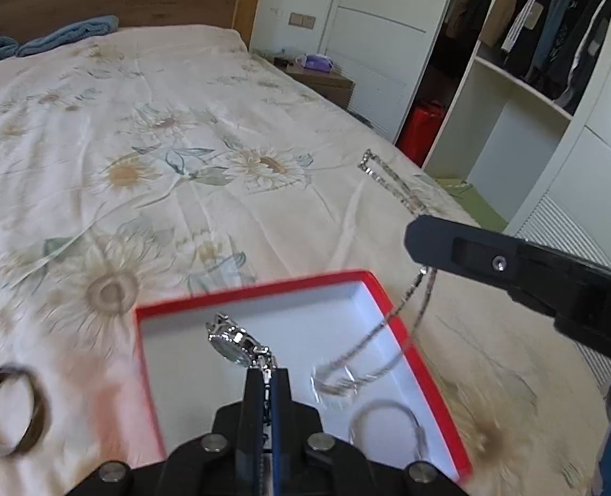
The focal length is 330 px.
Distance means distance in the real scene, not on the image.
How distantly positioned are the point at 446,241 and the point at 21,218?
410mm

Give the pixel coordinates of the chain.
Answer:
(389, 183)

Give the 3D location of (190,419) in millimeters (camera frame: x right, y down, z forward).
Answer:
(-77, 116, 191)

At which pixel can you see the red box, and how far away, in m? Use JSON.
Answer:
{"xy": [384, 301], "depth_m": 0.280}

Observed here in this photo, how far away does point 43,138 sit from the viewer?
403 millimetres

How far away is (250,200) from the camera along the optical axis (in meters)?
0.381

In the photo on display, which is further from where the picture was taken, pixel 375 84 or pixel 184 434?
pixel 375 84

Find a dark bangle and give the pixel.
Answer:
[13,410]

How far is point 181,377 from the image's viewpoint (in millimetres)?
211

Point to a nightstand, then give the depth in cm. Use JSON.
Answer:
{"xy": [321, 75], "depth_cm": 152.4}

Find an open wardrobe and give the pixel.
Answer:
(540,37)

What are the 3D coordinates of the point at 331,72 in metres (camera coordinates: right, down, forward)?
(0.165, -0.973, 1.639)

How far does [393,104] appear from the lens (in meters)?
1.462

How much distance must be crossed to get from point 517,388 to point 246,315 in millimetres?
302

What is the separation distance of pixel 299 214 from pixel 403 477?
334 millimetres

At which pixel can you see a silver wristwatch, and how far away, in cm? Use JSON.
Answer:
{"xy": [231, 340], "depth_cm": 14.3}

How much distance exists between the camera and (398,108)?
56.88 inches

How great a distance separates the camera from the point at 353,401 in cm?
24.1

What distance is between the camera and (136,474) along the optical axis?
2.21 inches

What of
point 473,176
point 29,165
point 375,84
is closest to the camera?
point 29,165

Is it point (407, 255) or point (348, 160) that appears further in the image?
point (348, 160)

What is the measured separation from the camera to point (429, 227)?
11.3 centimetres

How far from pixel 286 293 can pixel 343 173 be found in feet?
0.923
